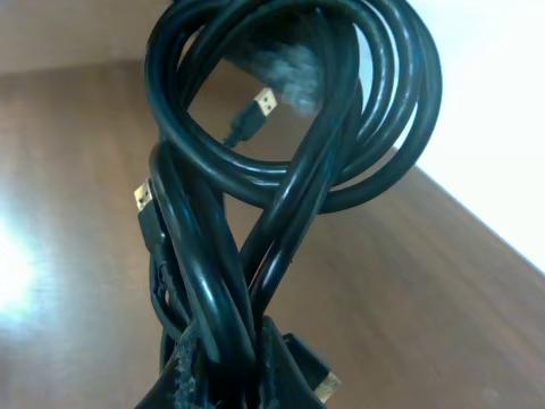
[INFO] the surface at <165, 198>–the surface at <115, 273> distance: 0.390 m
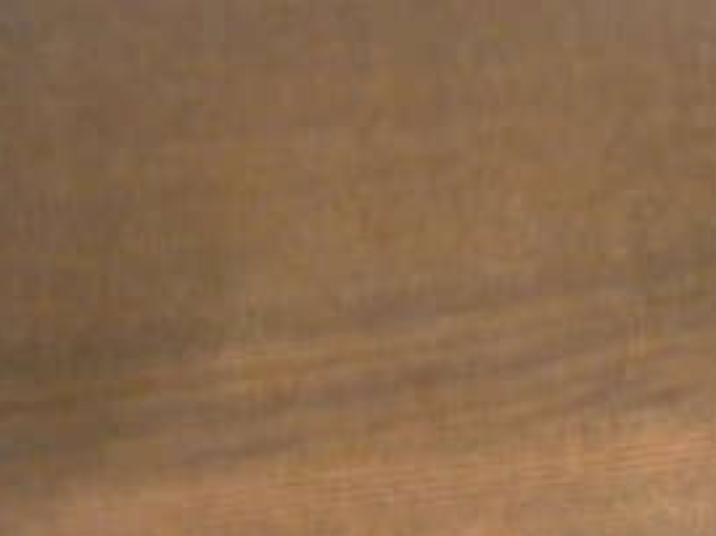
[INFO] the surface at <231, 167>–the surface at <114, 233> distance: 0.039 m
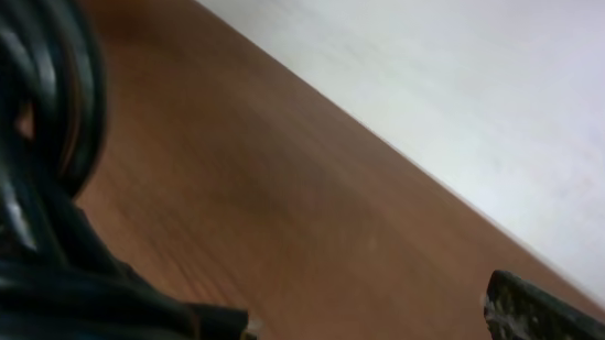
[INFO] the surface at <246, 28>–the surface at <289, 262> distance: 0.553 m
